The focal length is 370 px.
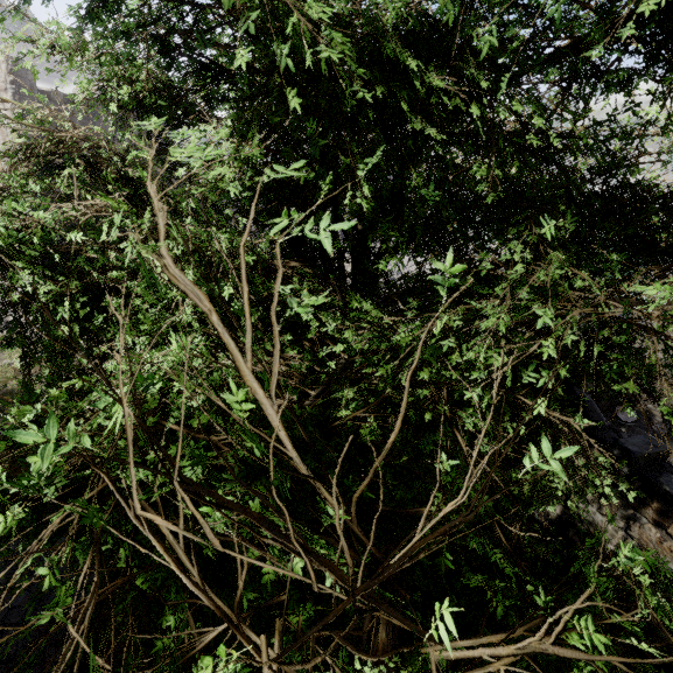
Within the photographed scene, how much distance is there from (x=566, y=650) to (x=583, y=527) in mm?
6053

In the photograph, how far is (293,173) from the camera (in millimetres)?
1384

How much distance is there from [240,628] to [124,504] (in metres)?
0.57

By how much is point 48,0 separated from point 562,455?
3.44m

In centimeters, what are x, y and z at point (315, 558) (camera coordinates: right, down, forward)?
(-7, 68, 116)

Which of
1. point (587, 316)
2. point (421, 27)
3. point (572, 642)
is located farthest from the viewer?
point (587, 316)

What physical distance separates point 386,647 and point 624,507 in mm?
5906

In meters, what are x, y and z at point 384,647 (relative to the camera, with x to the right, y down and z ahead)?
(0.16, 1.03, 1.27)

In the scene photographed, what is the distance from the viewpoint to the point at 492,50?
2.53m

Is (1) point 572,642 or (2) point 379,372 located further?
(2) point 379,372

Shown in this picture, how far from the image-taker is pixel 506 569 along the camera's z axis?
1925mm

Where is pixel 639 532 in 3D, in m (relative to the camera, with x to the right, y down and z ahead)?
(4.18, 2.69, 5.31)

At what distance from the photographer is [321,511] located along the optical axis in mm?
1485

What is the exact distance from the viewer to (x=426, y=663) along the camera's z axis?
10.4 ft

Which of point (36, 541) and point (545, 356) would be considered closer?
point (36, 541)

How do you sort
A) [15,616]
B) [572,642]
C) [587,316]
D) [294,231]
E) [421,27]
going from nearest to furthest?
[294,231]
[572,642]
[421,27]
[587,316]
[15,616]

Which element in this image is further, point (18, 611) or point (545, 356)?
point (18, 611)

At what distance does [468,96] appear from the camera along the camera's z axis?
2769 millimetres

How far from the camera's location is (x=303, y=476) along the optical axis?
121 centimetres

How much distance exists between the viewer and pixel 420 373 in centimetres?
328

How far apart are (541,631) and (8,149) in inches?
252

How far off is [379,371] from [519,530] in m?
3.13

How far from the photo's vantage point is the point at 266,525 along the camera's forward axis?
1.13 m
